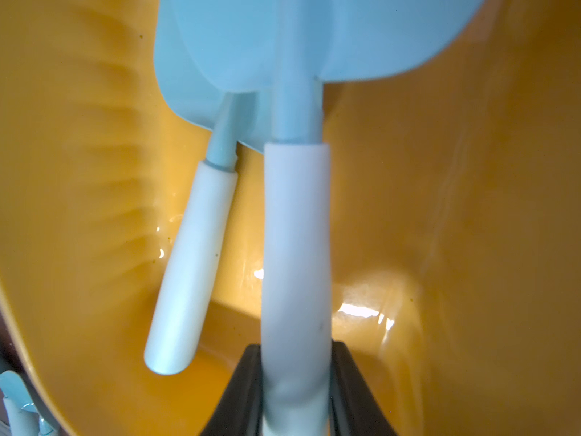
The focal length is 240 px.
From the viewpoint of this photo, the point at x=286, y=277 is 6.8 cm away.
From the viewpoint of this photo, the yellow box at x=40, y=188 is 8.8 cm away.
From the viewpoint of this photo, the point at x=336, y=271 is 11.5 cm away.
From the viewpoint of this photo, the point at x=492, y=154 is 8.1 cm away.
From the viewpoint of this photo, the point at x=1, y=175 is 7.8 cm away.
